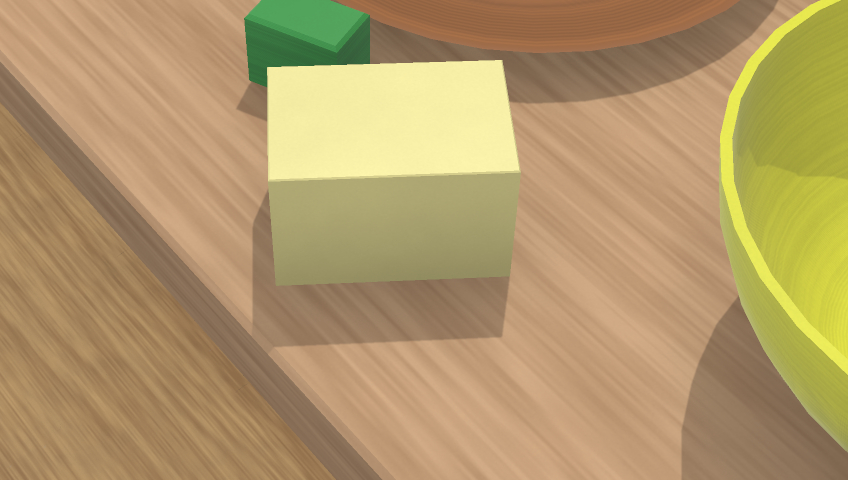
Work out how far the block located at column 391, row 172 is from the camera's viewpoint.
15.5 inches
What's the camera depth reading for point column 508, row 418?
15.6 inches
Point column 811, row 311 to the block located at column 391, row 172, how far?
4.8 inches
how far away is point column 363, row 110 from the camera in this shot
16.1 inches
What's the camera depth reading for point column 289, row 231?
16.0 inches
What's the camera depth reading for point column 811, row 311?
16.1 inches
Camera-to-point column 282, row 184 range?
15.4 inches
